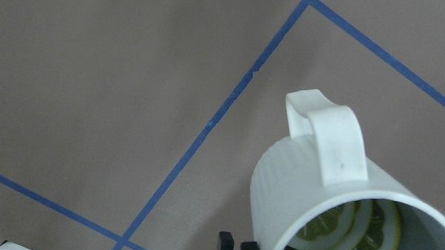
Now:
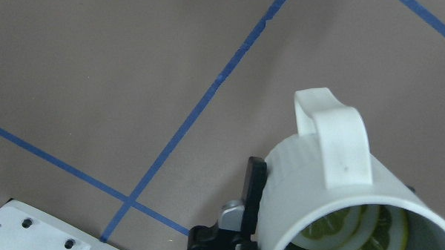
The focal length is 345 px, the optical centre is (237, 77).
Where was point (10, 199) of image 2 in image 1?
[5, 241]
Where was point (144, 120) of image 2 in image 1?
[137, 164]
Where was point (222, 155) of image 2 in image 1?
[212, 195]
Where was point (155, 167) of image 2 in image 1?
[147, 208]
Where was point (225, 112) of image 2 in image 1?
[215, 155]
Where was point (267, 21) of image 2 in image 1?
[254, 73]
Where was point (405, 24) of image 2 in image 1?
[380, 75]
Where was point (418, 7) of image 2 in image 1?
[392, 59]
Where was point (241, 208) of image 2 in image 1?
out of view
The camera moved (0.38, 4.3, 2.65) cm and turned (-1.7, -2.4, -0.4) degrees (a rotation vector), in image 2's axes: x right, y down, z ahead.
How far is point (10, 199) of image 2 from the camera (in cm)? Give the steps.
Same point in image 1: (5, 241)
Lens distortion: small
Without the rotation = (5, 241) rotated by (1.7, 2.4, 0.4) degrees = (27, 223)
Shift in y = 223 − 199 = 24 px
Pixels from centre = 223 − 77 = 146 px
Depth = (focal length × move down − pixels from centre × move ahead) / shift = (345 × 4.3 − 146 × 2.65) / 24 = (1483.5 − 386.9) / 24 = 1096.6 / 24 = 45.7 cm
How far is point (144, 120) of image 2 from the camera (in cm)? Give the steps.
Same point in image 1: (137, 164)
Lens distortion: small
Without the rotation = (137, 164) rotated by (1.7, 2.4, 0.4) degrees = (153, 152)
Shift in y = 152 − 120 = 32 px
Pixels from centre = 152 − 77 = 75 px
Depth = (focal length × move down − pixels from centre × move ahead) / shift = (345 × 4.3 − 75 × 2.65) / 32 = (1483.5 − 198.75) / 32 = 1284.75 / 32 = 40.1 cm
